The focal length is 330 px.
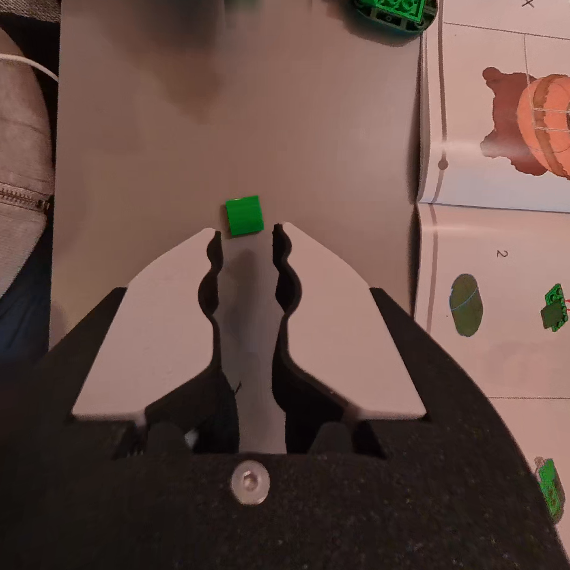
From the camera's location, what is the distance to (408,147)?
0.172m

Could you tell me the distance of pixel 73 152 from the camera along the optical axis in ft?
0.466

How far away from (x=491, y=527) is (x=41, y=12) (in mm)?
1186

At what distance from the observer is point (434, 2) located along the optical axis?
16.5 centimetres

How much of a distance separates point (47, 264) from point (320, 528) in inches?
9.92

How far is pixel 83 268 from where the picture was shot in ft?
0.480

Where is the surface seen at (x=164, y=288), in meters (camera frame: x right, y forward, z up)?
(-0.035, 0.090, 0.000)

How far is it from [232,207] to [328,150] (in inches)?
2.30

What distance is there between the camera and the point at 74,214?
0.144m

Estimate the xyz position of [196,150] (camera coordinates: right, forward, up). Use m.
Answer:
(-0.044, 0.153, 0.067)

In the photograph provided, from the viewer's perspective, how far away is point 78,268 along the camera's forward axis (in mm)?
146

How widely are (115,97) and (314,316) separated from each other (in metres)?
0.146

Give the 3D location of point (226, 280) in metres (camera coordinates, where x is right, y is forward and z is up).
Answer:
(-0.030, 0.159, 0.003)

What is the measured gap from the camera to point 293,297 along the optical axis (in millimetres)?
94

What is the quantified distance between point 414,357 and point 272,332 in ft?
0.307

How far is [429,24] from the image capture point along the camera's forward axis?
164mm

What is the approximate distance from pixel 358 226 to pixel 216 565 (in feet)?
0.489

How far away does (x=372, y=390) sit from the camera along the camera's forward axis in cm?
7.1
